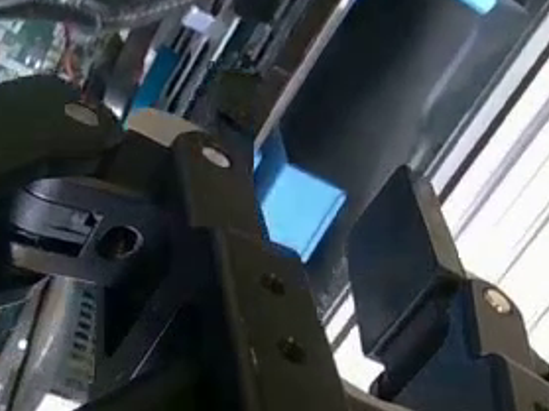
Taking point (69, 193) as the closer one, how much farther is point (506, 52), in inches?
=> 4.7
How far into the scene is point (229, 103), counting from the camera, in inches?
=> 5.6
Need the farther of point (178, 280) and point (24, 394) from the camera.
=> point (24, 394)
